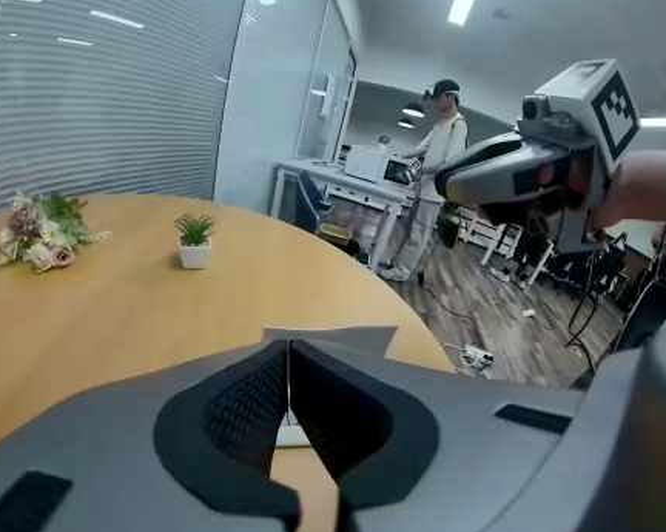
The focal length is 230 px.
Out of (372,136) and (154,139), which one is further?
(372,136)

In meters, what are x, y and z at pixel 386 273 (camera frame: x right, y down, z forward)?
(0.496, 0.076, 2.205)

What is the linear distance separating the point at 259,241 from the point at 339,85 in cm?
310.0

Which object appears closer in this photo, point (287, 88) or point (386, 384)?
point (386, 384)

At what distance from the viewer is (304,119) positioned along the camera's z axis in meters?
1.885

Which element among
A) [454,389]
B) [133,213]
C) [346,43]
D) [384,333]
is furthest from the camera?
[346,43]

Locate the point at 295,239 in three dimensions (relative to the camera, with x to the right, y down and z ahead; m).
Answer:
(-0.094, -0.065, 0.578)

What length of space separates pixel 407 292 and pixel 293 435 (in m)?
2.000

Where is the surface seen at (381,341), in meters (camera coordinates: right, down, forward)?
(0.064, 0.099, 0.307)

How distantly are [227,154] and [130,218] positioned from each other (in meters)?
0.821

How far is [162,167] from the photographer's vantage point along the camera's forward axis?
70.6cm

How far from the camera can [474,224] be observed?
3876mm

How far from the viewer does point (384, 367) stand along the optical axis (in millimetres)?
88

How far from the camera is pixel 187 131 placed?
747 millimetres

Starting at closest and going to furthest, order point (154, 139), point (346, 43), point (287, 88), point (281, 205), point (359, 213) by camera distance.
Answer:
point (154, 139)
point (287, 88)
point (281, 205)
point (346, 43)
point (359, 213)

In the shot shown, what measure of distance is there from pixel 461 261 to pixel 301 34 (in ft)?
10.566

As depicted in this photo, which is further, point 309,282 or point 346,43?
point 346,43

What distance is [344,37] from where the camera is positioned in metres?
2.084

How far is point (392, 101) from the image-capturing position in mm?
3675

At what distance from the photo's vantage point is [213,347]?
0.254 metres

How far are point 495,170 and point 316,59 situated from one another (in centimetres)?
235.4

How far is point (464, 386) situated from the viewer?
68 millimetres

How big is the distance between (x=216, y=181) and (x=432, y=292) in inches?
79.93
